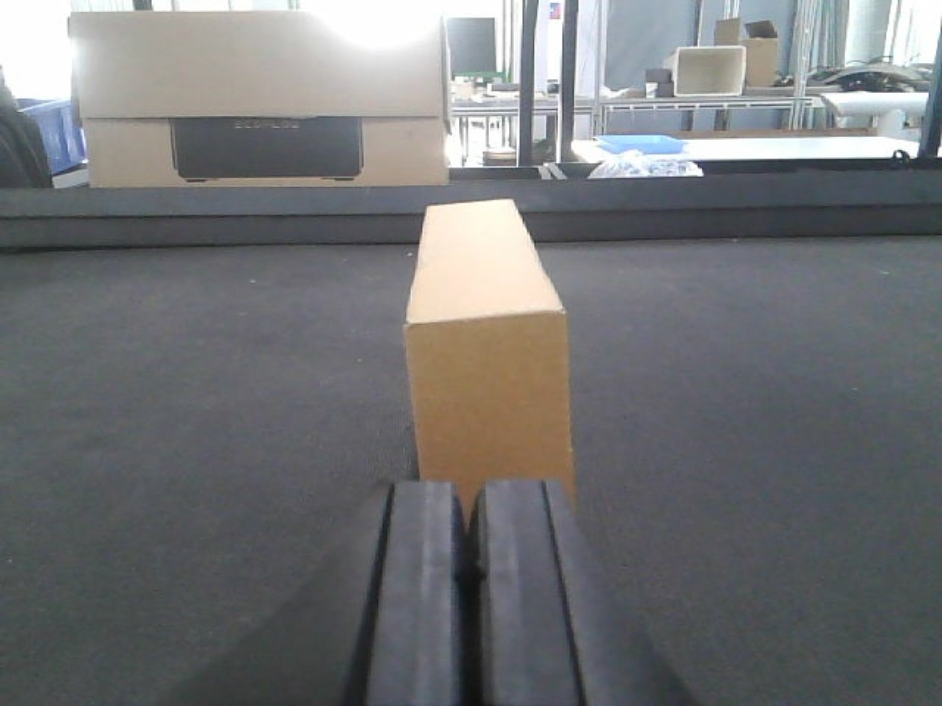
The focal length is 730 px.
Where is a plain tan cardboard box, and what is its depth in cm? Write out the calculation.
Position in the image: (486, 316)
Opposite edges: (408, 366), (567, 352)
Size in the image = √((567 − 408)² + (366 − 352)²) = 160 px
Actual size ≈ 5.3 cm
Depth = focal length × actual size ÷ size in the image = 730 × 5.3 ÷ 160 = 24.2 cm
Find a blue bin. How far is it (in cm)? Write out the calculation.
Position in the image: (64, 138)
Opposite edges: (42, 100), (74, 165)
Size in the image = √((74 − 42)² + (165 − 100)²) = 72 px
Actual size ≈ 19.0 cm
Depth = focal length × actual size ÷ size in the image = 730 × 19.0 ÷ 72 = 192.6 cm
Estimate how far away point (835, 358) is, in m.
0.596
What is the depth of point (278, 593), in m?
0.344
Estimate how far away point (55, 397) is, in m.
0.556
